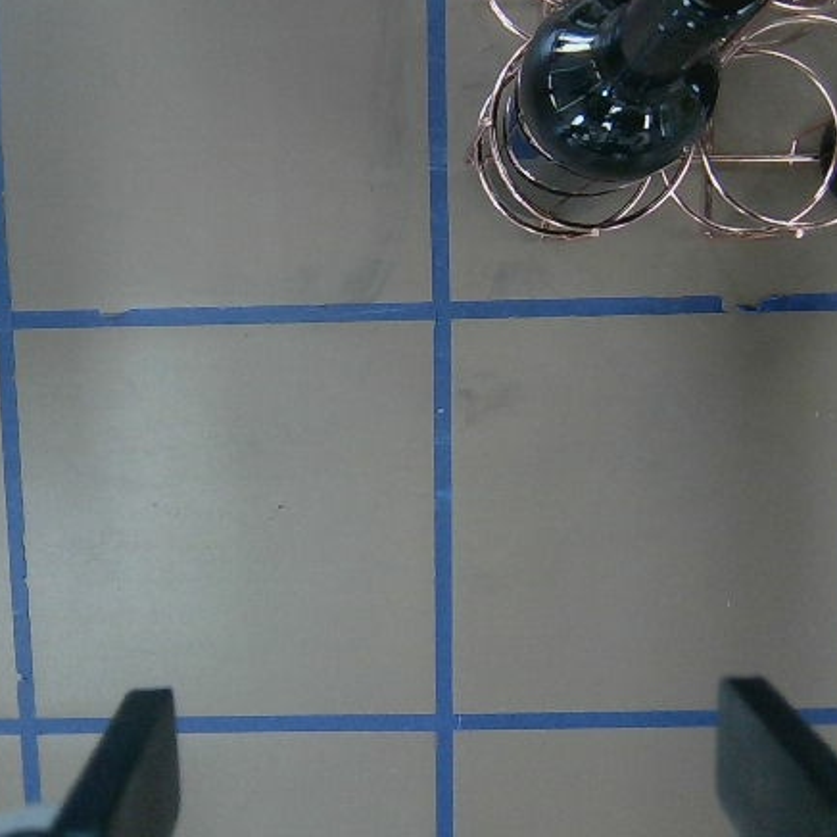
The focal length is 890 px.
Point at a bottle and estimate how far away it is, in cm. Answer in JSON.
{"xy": [621, 70], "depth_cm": 28.4}
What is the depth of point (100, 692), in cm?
51.7
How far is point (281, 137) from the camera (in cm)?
47.9
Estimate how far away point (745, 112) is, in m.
0.471
